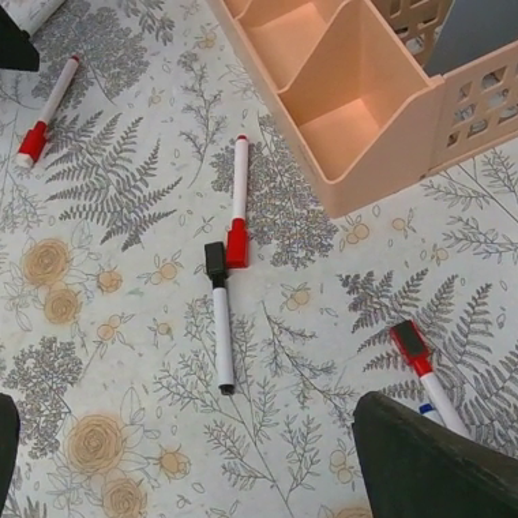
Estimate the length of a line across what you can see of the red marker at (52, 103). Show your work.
Physical size ≈ 10.9 cm
Edge pixels: (21, 167), (77, 56)
Size in the image = sqrt((77 - 21)^2 + (167 - 56)^2) = 124 px
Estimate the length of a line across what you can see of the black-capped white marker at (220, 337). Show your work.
Physical size ≈ 10.2 cm
Edge pixels: (214, 243), (225, 394)
Size in the image = sqrt((225 - 214)^2 + (394 - 243)^2) = 151 px
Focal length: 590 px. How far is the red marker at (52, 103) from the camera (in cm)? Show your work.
Depth = focal length * physical size / size in the image = 590 * 10.9 / 124 = 51.9 cm
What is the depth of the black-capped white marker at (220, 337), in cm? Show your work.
Depth = focal length * physical size / size in the image = 590 * 10.2 / 151 = 39.9 cm
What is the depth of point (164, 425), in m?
0.377
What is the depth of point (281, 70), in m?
0.419
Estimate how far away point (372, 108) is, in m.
0.406
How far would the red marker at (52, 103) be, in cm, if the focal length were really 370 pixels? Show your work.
Depth = focal length * physical size / size in the image = 370 * 10.9 / 124 = 32.5 cm
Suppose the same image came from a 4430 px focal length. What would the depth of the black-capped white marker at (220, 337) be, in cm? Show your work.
Depth = focal length * physical size / size in the image = 4430 * 10.2 / 151 = 299.2 cm
